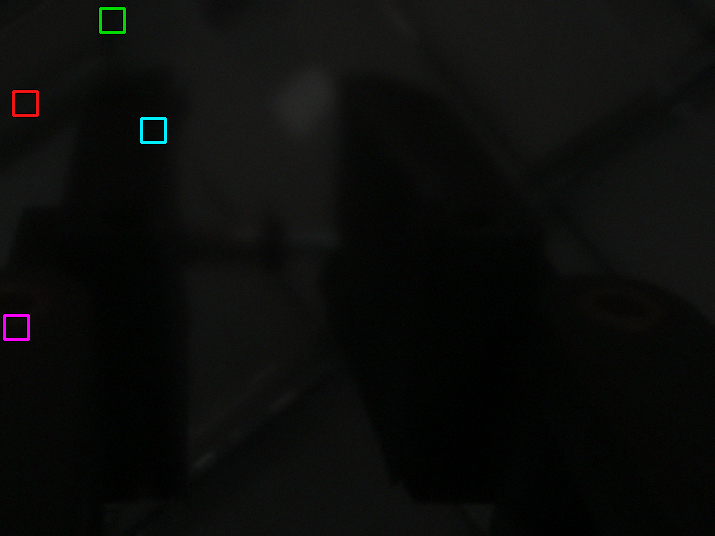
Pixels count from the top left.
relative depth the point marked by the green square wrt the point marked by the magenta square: 3.0 inches
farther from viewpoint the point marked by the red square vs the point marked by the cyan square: the point marked by the red square
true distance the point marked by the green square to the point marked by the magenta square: 3.5 inches
